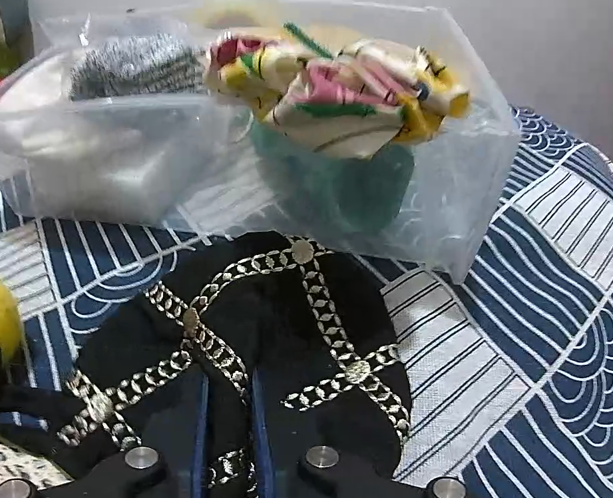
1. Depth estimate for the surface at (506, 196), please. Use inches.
8.2 inches
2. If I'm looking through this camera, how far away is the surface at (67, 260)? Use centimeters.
17.2 centimeters
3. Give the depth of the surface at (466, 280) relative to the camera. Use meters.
0.172 meters
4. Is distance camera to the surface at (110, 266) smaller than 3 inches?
no
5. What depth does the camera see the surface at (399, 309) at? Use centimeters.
15.9 centimeters
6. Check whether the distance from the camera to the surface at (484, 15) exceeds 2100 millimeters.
no
